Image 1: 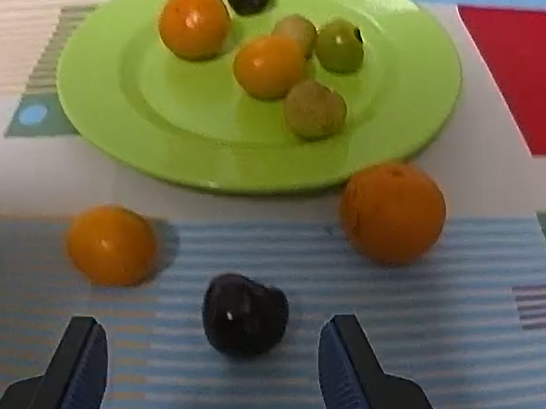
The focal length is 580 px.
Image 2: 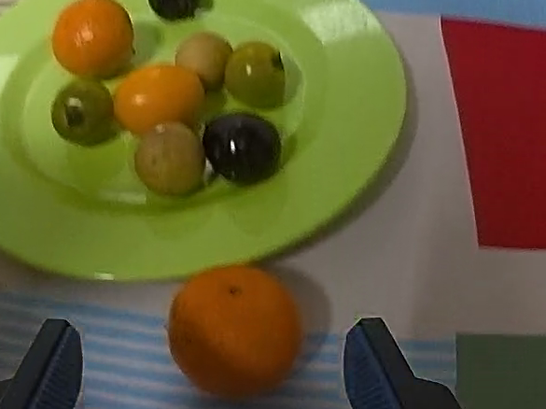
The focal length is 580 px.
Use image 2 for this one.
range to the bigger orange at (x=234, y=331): 158mm
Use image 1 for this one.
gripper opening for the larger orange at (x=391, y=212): 41mm
